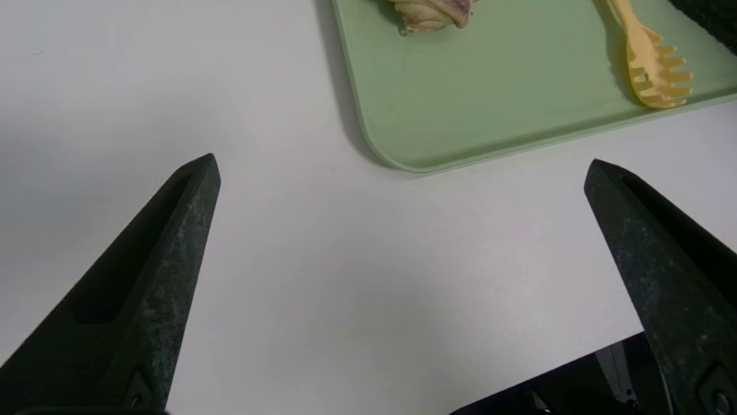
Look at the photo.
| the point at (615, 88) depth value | 329 mm |
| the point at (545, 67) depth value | 311 mm |
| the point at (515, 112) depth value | 304 mm |
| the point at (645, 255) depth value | 100 mm |
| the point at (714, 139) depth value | 363 mm |
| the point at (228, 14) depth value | 250 mm |
